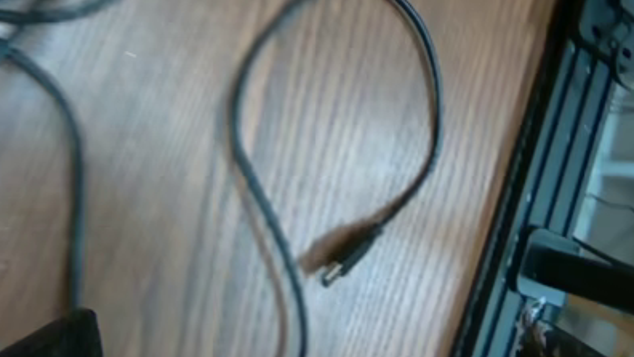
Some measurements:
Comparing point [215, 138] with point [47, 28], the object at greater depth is point [215, 138].
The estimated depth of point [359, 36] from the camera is 29.6 cm.
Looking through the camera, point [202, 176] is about 26.6 cm away.
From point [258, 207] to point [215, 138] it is 4.4 cm.
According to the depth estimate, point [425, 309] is 33.6 cm from the camera.
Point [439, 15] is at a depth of 31.9 cm.
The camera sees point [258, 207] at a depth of 28.0 cm.
